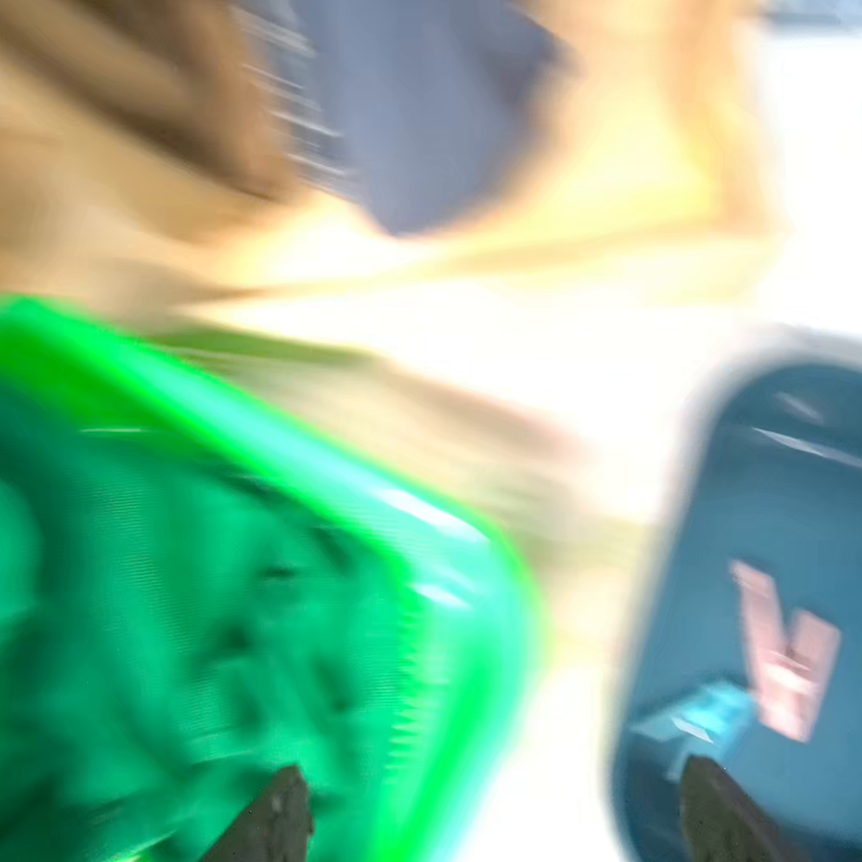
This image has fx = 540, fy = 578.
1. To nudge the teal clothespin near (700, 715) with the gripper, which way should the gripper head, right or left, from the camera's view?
right
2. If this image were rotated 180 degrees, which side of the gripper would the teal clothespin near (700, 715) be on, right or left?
left
